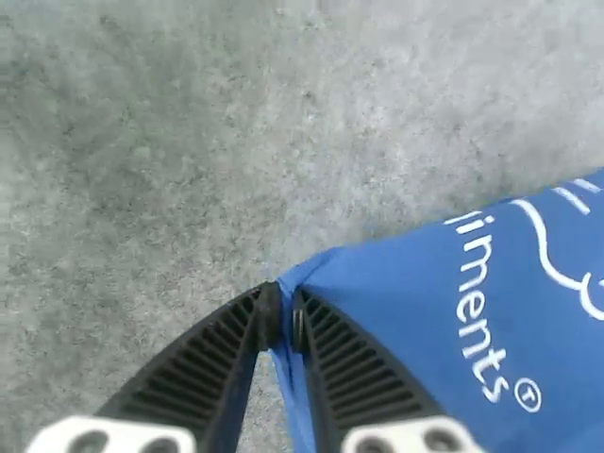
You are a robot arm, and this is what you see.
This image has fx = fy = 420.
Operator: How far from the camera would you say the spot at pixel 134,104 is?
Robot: 0.179 metres
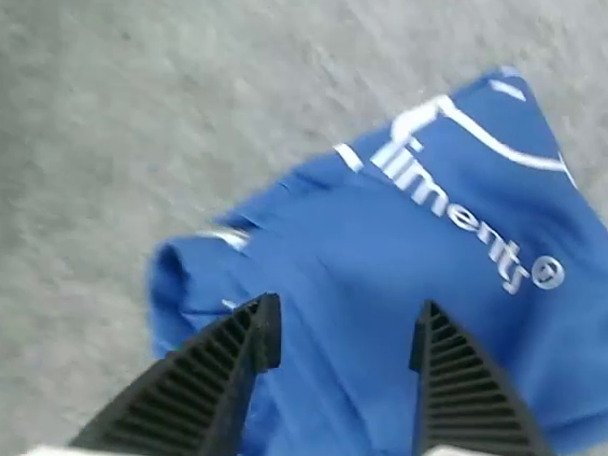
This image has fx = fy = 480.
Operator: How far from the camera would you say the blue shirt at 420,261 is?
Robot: 0.195 metres
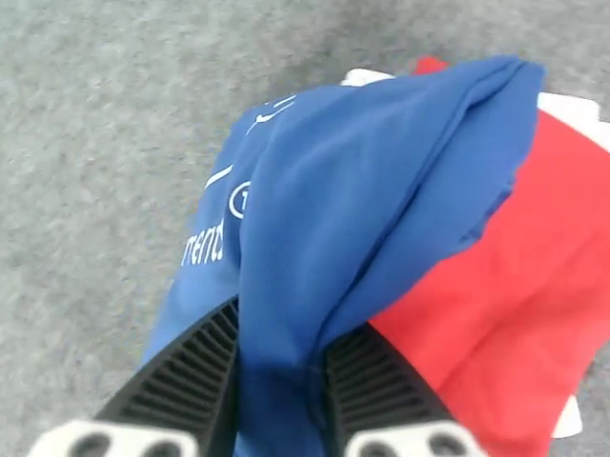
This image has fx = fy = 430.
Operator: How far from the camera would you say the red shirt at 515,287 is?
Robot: 0.187 metres
